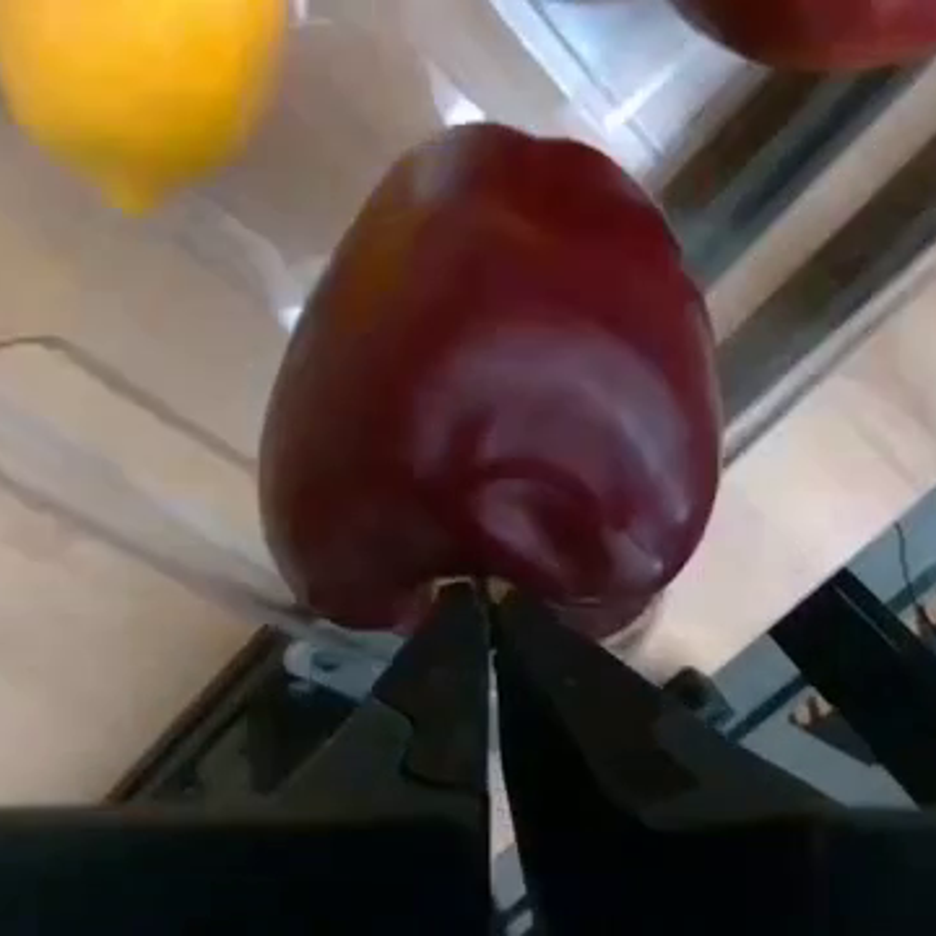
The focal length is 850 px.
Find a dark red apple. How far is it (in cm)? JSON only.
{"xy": [492, 430], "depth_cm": 10.9}
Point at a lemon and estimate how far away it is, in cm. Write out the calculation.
Pixel: (133, 76)
Edge pixels: (9, 106), (266, 106)
Apparent size = 266 - 9 = 257 px
Physical size: about 4.4 cm
Depth = focal length * physical size / apparent size = 850 * 4.4 / 257 = 14.6 cm
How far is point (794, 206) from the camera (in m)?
0.24
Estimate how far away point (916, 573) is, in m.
1.67
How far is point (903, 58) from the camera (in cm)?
15.1
